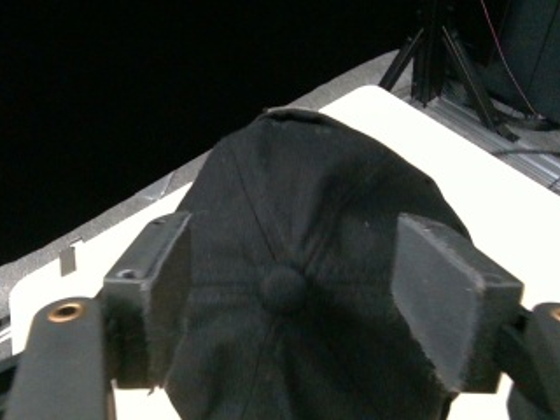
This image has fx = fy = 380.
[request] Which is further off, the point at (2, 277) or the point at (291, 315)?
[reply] the point at (2, 277)
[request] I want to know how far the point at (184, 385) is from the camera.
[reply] 6.2 in
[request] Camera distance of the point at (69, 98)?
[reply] 37.5 in
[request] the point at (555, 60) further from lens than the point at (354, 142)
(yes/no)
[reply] yes
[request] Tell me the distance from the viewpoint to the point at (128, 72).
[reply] 38.9 in
